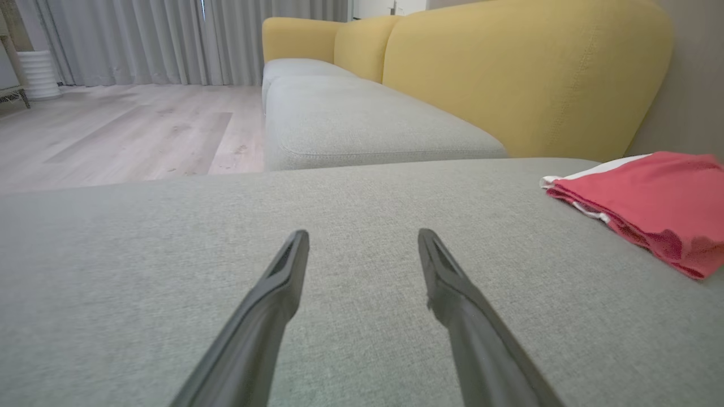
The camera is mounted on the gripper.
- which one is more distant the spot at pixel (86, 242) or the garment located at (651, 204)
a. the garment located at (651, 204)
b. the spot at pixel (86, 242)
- a.
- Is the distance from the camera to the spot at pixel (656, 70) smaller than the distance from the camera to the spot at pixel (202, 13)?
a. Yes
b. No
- a.
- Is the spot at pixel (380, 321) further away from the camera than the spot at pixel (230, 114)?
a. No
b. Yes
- a.
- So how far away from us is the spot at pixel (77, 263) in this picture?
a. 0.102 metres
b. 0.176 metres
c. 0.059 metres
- b.
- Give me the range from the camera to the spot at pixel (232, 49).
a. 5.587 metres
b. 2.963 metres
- b.
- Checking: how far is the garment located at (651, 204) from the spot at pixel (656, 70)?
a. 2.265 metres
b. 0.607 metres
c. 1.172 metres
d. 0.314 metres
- b.
